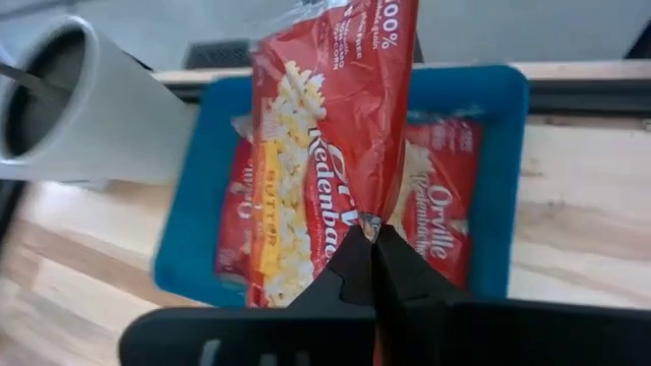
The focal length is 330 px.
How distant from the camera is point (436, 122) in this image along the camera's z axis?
0.250m

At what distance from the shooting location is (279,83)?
139 millimetres

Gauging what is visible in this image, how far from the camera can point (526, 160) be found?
24.8 centimetres

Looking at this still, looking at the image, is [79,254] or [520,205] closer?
[520,205]

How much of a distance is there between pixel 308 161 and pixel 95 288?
0.436m

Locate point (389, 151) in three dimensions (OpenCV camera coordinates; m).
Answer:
(0.020, -0.010, 0.103)

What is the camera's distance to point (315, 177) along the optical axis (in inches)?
4.89

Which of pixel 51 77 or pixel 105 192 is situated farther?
pixel 105 192

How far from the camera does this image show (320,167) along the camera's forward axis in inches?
4.81

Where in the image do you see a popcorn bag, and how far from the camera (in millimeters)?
(326, 142), 120 millimeters

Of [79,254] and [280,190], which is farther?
[79,254]

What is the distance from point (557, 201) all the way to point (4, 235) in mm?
790

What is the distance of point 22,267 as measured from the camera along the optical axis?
19.74 inches

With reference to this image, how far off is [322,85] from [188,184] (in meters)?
0.213

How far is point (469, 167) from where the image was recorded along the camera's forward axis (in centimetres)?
23.8

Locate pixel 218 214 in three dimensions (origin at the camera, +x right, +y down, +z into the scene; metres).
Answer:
(-0.100, 0.028, 0.306)

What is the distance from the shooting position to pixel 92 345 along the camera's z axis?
15.37 inches

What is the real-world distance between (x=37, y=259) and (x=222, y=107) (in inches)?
16.69
